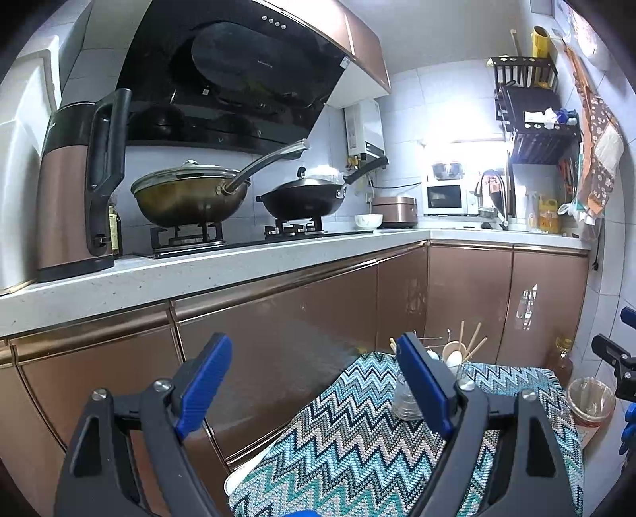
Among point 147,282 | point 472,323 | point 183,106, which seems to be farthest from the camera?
point 472,323

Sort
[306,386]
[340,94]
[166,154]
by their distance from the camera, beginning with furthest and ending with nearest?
[340,94]
[166,154]
[306,386]

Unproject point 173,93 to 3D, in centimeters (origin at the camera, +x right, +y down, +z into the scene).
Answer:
(-46.0, -56.9, 54.1)

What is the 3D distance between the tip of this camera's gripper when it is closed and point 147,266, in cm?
23.6

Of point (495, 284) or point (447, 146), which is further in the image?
point (447, 146)

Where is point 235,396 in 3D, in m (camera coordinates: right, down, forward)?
(-0.135, 0.218, 0.357)

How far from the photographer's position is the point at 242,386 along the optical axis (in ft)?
1.208

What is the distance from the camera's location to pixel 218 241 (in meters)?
0.545

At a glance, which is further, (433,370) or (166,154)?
(166,154)

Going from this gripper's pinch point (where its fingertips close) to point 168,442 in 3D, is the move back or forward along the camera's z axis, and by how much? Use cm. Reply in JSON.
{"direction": "back", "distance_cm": 8.1}

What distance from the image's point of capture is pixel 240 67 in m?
0.532

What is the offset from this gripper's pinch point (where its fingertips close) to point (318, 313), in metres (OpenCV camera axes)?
(0.009, 0.060, 0.374)

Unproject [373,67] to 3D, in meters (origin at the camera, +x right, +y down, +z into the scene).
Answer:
(0.328, -1.112, 0.981)

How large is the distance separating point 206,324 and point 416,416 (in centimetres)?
41.5

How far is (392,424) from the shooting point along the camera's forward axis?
385 millimetres

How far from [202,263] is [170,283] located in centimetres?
5.2

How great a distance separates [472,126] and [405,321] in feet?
4.820

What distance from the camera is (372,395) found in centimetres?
48.8

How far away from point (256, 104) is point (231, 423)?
37.98 inches

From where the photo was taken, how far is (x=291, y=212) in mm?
823

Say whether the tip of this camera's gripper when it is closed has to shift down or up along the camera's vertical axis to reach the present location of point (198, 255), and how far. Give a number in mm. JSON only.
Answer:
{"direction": "up", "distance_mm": 54}

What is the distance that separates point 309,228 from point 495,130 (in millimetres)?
1532

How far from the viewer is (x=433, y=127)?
144.7 cm

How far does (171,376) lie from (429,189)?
1.796m

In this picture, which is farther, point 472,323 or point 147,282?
point 472,323

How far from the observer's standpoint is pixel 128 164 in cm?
59.8

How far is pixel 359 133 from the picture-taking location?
141.8cm
